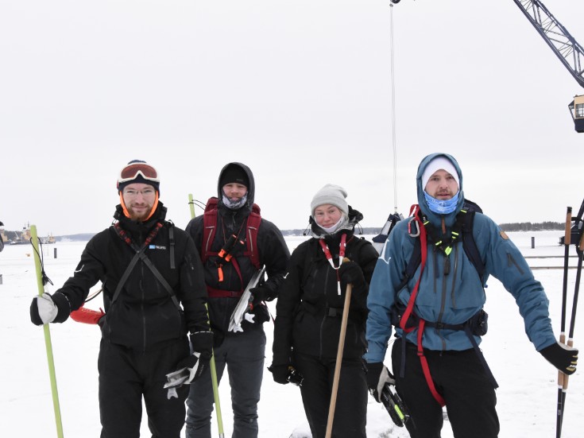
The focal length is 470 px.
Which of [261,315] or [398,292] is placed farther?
[261,315]

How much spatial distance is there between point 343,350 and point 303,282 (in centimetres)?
53

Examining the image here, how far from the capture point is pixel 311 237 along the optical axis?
3479 millimetres

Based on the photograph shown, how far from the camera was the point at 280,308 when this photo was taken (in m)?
3.30

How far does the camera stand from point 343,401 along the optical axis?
3.11 metres

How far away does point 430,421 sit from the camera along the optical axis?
8.61ft

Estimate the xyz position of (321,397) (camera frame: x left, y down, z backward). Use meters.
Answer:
(-0.20, 1.21, -3.21)

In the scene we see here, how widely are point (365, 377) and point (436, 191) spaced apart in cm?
135

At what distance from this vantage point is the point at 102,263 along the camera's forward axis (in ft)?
9.71

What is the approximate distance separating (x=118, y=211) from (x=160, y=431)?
142cm

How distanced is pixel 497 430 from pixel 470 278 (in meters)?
0.79

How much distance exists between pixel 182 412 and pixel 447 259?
1866 mm

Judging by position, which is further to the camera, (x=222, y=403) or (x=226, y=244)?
(x=222, y=403)

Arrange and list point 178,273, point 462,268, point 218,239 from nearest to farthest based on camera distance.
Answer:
point 462,268 < point 178,273 < point 218,239

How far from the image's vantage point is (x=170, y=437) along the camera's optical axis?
286 cm

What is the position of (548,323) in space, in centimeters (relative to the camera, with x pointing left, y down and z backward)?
(-130, 53, -250)

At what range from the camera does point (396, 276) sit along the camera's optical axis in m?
2.71

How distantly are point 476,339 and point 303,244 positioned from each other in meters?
1.31

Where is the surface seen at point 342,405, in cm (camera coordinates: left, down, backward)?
(-33, 122, -310)

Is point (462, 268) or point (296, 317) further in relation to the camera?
point (296, 317)

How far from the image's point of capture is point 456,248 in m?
2.60

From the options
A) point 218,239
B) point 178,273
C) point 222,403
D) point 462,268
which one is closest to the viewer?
point 462,268

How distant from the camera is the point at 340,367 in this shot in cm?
309
